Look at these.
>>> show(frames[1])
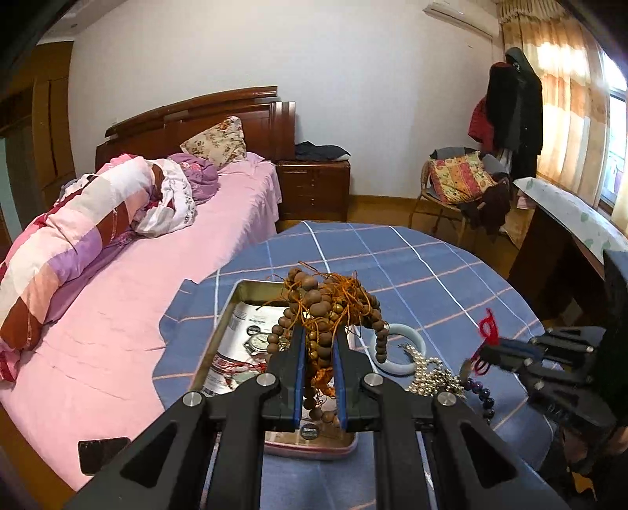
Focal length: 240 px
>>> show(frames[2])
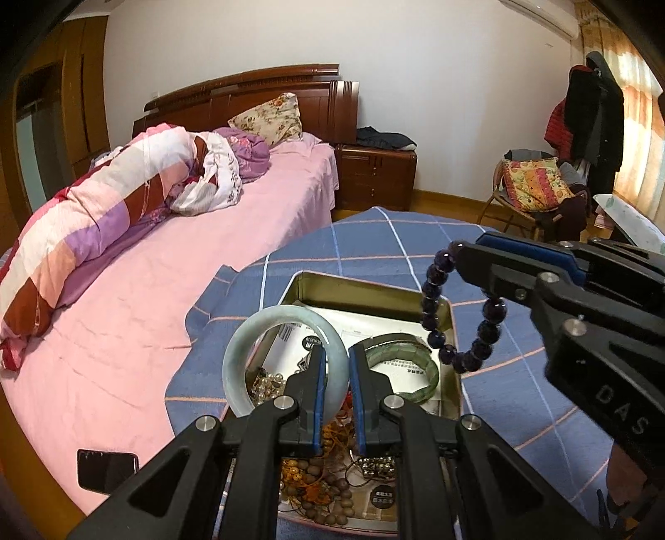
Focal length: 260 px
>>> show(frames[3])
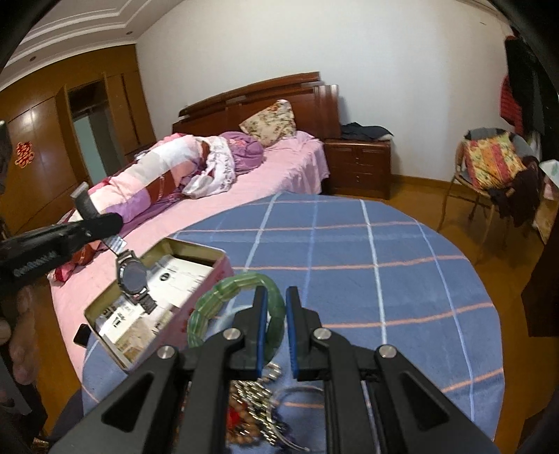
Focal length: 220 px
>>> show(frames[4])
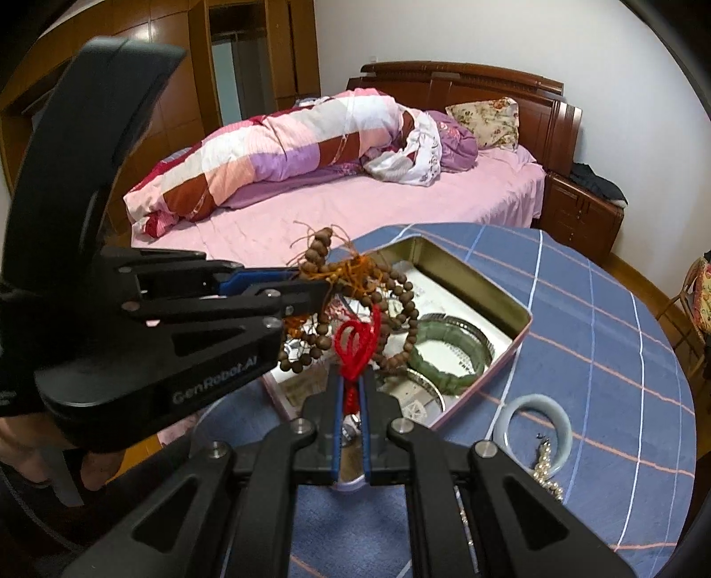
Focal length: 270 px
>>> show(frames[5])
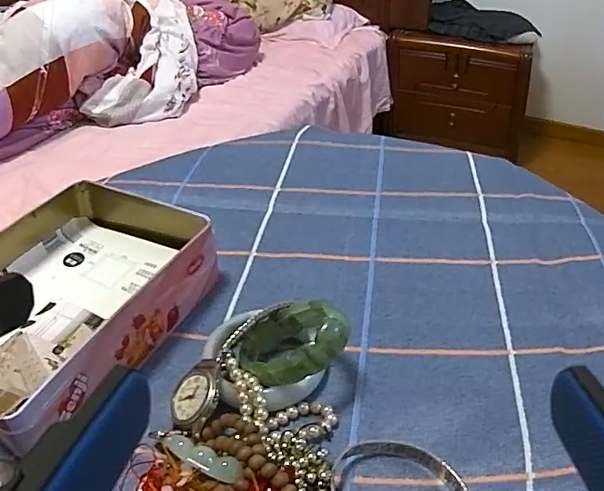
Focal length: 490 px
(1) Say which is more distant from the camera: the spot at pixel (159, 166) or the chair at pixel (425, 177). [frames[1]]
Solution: the chair at pixel (425, 177)
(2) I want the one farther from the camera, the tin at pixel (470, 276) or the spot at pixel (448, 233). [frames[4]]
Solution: the spot at pixel (448, 233)
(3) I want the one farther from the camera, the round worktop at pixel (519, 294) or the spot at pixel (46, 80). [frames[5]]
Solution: the spot at pixel (46, 80)
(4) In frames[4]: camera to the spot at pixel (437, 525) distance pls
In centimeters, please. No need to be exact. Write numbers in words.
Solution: four centimetres
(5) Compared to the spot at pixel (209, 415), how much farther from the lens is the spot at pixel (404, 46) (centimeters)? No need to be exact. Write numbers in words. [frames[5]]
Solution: one hundred thirty-seven centimetres
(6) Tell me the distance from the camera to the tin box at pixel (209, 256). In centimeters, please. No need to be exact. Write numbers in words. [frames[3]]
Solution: thirty centimetres
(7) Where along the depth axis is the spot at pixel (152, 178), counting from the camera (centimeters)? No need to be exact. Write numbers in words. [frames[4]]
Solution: seventy-five centimetres
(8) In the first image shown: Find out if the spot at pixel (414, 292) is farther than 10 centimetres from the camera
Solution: yes
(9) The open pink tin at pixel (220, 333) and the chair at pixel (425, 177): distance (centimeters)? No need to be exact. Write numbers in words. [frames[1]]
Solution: one hundred fifty-nine centimetres
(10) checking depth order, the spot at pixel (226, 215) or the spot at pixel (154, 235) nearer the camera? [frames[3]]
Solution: the spot at pixel (226, 215)
